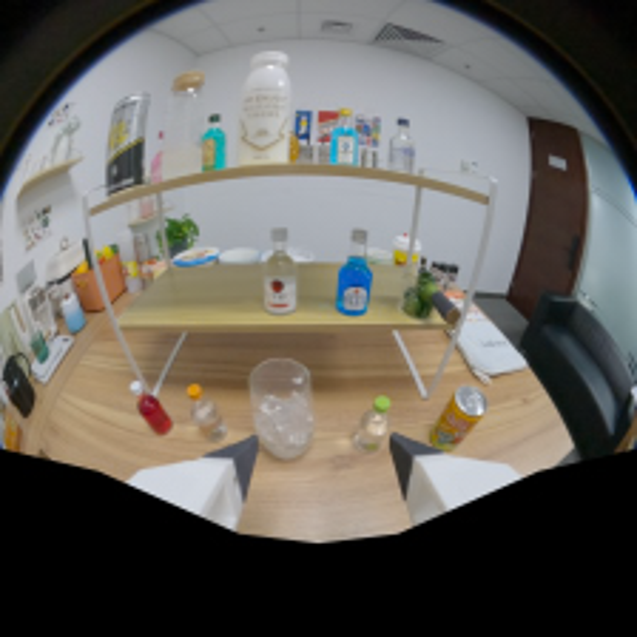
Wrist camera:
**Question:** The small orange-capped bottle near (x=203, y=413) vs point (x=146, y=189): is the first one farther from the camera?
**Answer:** yes

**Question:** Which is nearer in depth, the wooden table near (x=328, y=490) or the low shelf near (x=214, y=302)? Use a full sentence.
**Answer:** Checking the wooden table near (x=328, y=490) against the low shelf near (x=214, y=302), the one with less depth is the wooden table.

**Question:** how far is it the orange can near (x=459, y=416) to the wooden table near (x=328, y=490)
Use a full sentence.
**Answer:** A string stretched from the orange can near (x=459, y=416) to the wooden table near (x=328, y=490) would measure 18.6 centimeters.

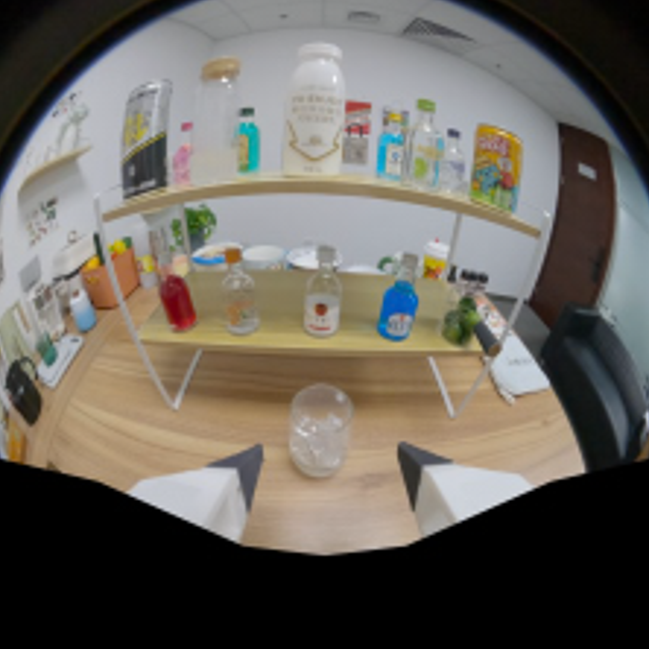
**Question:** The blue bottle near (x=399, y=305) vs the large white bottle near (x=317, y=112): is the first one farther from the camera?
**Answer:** yes

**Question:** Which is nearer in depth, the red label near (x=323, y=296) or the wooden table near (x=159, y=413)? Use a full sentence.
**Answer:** Checking the red label near (x=323, y=296) against the wooden table near (x=159, y=413), the one with less depth is the red label.

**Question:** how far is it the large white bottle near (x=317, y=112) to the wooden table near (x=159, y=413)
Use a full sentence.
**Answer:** A string stretched from the large white bottle near (x=317, y=112) to the wooden table near (x=159, y=413) would measure 46.5 centimeters.

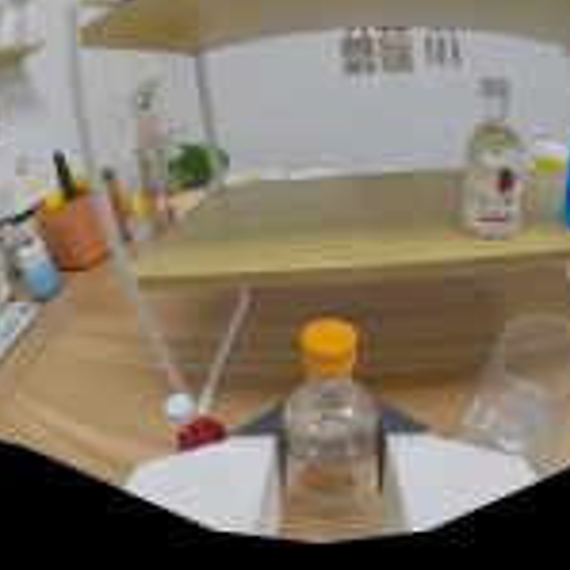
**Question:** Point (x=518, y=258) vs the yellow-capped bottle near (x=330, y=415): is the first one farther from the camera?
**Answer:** yes

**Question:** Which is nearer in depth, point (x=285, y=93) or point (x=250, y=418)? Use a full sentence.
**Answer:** Checking point (x=285, y=93) against point (x=250, y=418), the one with less depth is point (x=250, y=418).

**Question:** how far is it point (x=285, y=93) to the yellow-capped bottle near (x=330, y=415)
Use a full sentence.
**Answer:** A string stretched from point (x=285, y=93) to the yellow-capped bottle near (x=330, y=415) would measure 197.0 centimeters.

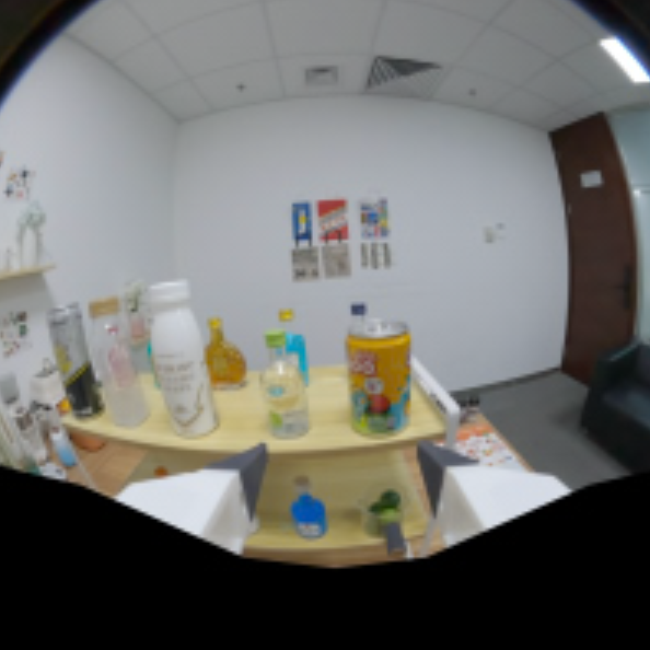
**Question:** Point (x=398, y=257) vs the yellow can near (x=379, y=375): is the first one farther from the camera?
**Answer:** yes

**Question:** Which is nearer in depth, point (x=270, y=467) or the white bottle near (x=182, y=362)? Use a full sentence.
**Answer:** Checking point (x=270, y=467) against the white bottle near (x=182, y=362), the one with less depth is the white bottle near (x=182, y=362).

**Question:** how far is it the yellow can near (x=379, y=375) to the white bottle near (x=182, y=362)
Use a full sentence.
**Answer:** A string stretched from the yellow can near (x=379, y=375) to the white bottle near (x=182, y=362) would measure 16.9 centimeters.

